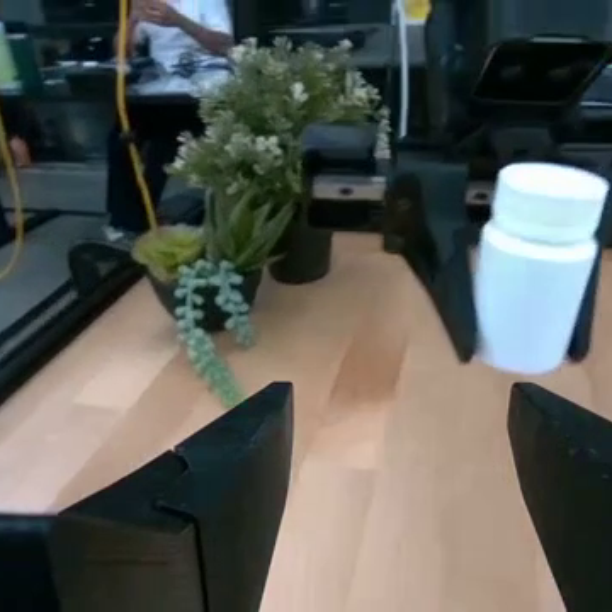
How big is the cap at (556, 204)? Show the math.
Real size: about 3.5 cm
Opposite edges: (495, 194), (601, 212)
Size in the image = sqrt((601 - 495)^2 + (212 - 194)^2) = 108 px
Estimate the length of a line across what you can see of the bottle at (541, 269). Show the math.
Real size: about 3.9 cm
Opposite edges: (479, 259), (589, 277)
Size in the image = sqrt((589 - 479)^2 + (277 - 259)^2) = 111 px
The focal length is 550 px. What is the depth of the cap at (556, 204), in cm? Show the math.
Distance from the camera = focal length * real size / size in the image = 550 * 3.5 / 108 = 17.8 cm
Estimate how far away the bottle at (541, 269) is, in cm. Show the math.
Distance from the camera = focal length * real size / size in the image = 550 * 3.9 / 111 = 19.3 cm
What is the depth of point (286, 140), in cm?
44.9
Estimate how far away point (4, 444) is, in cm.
37.7
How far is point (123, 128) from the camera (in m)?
1.877
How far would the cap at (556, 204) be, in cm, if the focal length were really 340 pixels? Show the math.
Distance from the camera = focal length * real size / size in the image = 340 * 3.5 / 108 = 11.0 cm
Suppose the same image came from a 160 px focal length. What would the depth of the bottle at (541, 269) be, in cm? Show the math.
Distance from the camera = focal length * real size / size in the image = 160 * 3.9 / 111 = 5.6 cm
